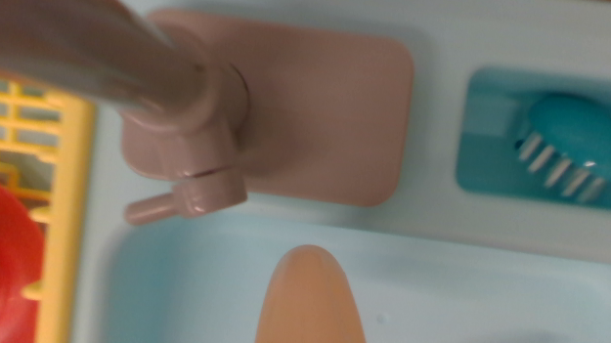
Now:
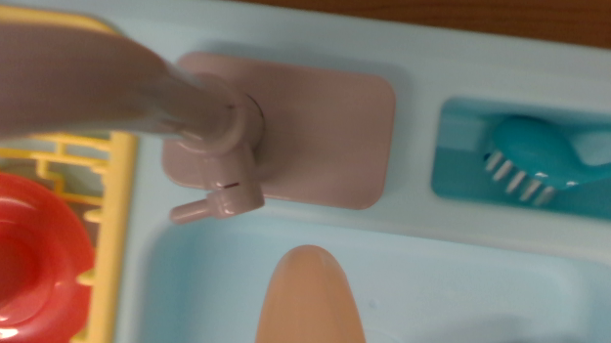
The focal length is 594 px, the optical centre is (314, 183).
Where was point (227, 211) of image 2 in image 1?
[197, 208]
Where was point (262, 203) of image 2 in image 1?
[244, 198]
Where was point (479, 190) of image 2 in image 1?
[510, 183]
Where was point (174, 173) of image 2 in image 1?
[137, 161]
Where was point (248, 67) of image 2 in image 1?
[229, 29]
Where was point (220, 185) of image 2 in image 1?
[188, 173]
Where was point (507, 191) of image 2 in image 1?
[547, 184]
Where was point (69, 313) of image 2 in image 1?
[24, 330]
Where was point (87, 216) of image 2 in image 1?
[34, 215]
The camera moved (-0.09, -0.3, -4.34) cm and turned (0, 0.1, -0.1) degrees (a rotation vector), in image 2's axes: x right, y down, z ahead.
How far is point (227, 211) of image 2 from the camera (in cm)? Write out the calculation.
In image 1: (197, 208)
Lens distortion: small
With the camera's turn undone = (197, 208) rotated by (0, -0.1, 0.1) degrees = (196, 208)
Shift in x = 196 - 227 = -31 px
Pixels from centre = 196 - 314 = -118 px
Depth = (focal length · move right - pixels from centre · move ahead) / shift = (594 · (-0.09) - (-118) · (-4.34)) / (-31) = (-53.46 - 512.12) / (-31) = -565.58 / (-31) = 18.2 cm
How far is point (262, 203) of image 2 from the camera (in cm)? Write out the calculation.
In image 1: (244, 198)
Lens distortion: small
With the camera's turn undone = (244, 198) rotated by (0, -0.1, 0.1) degrees = (243, 198)
Shift in x = 243 - 262 = -19 px
Pixels from centre = 243 - 314 = -71 px
Depth = (focal length · move right - pixels from centre · move ahead) / shift = (594 · (-0.09) - (-71) · (-4.34)) / (-19) = (-53.46 - 308.14) / (-19) = -361.6 / (-19) = 19.0 cm
